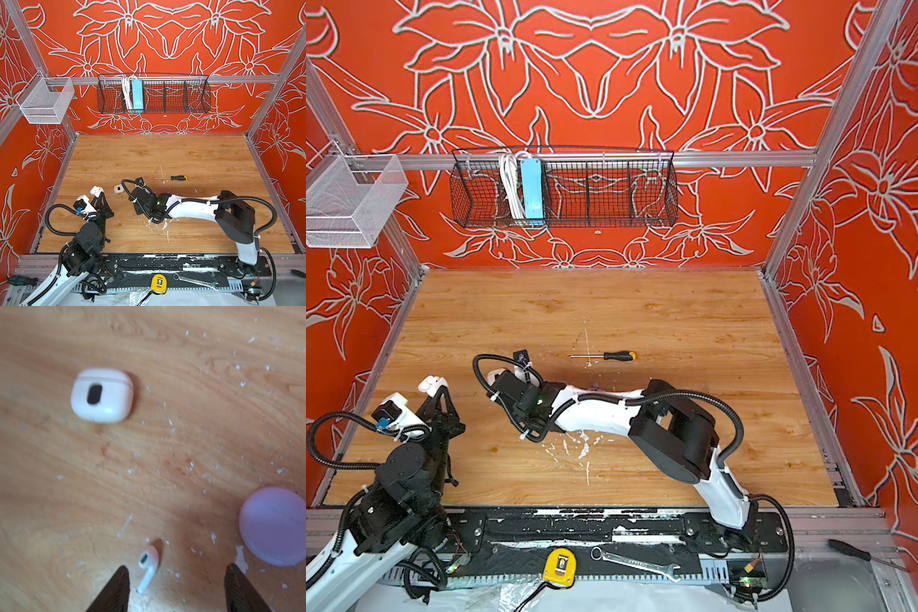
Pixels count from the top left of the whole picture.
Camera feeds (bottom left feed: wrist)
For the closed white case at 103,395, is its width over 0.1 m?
No
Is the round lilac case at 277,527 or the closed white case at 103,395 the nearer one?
The round lilac case
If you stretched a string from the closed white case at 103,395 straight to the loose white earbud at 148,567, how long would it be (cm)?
14 cm
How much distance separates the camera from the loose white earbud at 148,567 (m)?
0.14 m
